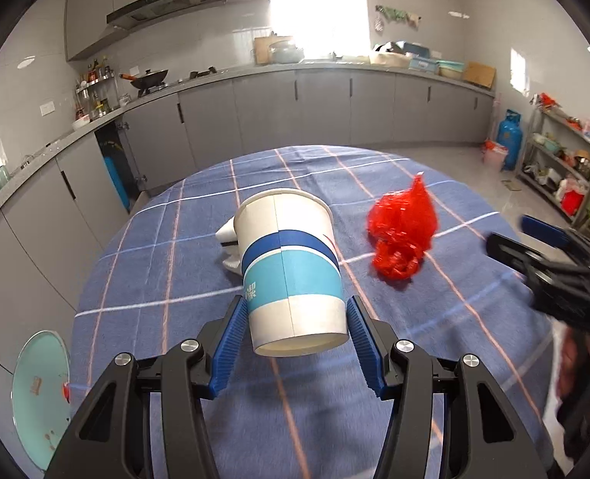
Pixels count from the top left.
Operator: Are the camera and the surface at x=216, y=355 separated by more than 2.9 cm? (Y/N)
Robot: Y.
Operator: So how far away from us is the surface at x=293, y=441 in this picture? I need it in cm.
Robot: 11.2 cm.
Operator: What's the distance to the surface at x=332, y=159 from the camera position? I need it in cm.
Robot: 39.6 cm.
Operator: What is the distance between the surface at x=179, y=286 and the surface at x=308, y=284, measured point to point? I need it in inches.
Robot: 6.5 in.
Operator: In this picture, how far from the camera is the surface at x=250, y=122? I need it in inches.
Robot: 59.2 in.
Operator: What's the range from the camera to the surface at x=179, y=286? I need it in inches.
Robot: 8.5 in.
